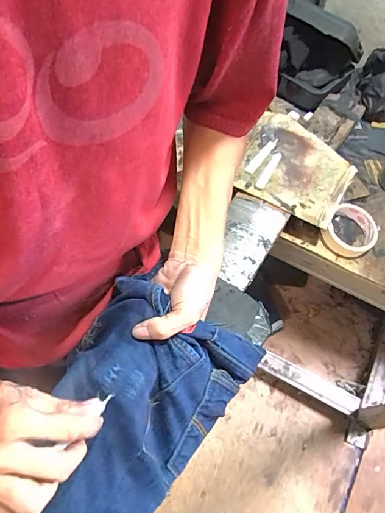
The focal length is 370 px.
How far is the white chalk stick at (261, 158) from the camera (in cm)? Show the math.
Edges: (277, 138), (247, 172)
Real size ≈ 8.1 cm
Size in pixels = √((277 - 247)² + (172 - 138)²) = 45 px
Distance from the camera = focal length · real size / size in pixels = 370 · 8.1 / 45 = 66.6 cm
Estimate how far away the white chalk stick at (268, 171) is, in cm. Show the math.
Edges: (279, 152), (257, 189)
Real size ≈ 7.4 cm
Size in pixels = √((279 - 257)² + (189 - 152)²) = 43 px
Distance from the camera = focal length · real size / size in pixels = 370 · 7.4 / 43 = 63.7 cm
